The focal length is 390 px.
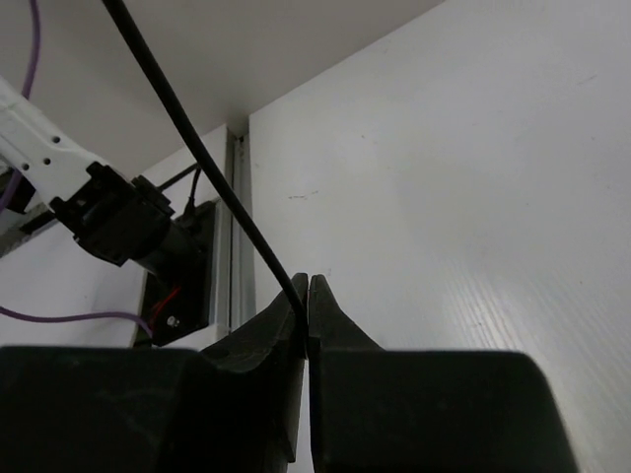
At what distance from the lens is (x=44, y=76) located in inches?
22.17

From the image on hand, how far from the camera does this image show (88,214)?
1.164 feet

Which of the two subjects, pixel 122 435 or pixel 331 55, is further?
pixel 331 55

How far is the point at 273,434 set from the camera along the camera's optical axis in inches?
2.48

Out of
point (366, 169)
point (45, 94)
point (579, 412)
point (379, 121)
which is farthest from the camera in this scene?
point (45, 94)

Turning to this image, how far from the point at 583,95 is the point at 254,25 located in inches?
17.23

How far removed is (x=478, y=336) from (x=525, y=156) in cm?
17.2

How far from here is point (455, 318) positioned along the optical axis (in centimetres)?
28.3

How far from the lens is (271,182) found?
1.649 feet

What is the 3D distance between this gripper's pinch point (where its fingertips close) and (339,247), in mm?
230

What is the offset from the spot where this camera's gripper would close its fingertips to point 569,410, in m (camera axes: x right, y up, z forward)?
(0.147, -0.083, 0.071)

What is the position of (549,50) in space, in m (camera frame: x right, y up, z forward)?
(0.239, 0.194, 0.405)

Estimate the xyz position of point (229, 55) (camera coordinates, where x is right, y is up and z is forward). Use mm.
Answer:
(-145, 271, 585)

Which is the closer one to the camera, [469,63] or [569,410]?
[569,410]

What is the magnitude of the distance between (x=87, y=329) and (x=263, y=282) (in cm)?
27.8

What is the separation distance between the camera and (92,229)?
14.05 inches

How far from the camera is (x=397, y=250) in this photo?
34.4 cm

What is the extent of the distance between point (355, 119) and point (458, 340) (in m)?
0.322

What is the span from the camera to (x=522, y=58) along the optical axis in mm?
418

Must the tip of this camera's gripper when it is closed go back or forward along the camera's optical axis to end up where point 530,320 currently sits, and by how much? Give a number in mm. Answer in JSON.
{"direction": "forward", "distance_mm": 108}

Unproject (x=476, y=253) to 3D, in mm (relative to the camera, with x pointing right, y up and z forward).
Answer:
(121, -16, 306)

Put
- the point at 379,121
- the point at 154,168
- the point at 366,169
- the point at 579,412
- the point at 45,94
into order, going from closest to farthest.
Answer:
the point at 579,412
the point at 366,169
the point at 379,121
the point at 45,94
the point at 154,168

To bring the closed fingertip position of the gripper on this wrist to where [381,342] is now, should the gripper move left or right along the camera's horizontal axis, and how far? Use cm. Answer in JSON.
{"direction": "right", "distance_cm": 5.0}

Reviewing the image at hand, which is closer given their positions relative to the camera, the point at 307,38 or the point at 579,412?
the point at 579,412

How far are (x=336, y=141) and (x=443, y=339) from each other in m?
0.294

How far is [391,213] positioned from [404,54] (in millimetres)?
284

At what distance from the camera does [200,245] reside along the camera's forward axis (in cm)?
47.3
